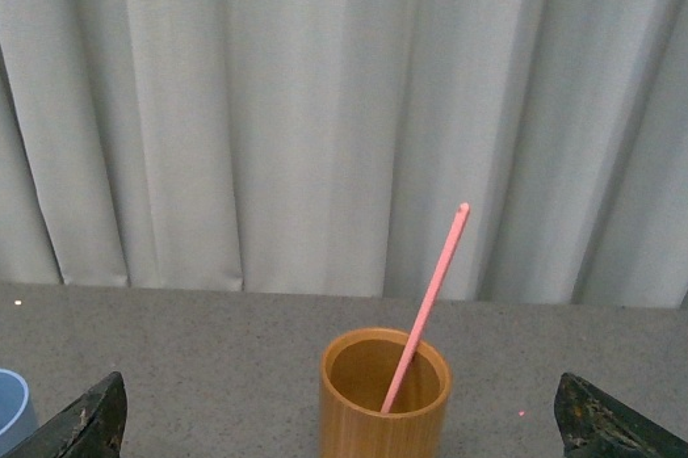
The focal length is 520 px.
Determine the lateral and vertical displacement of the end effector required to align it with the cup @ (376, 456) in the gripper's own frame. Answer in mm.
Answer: 44 to the right and 184 down
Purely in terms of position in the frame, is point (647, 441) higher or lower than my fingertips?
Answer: lower
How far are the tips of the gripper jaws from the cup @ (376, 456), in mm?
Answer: 235
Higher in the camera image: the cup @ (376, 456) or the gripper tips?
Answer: the gripper tips
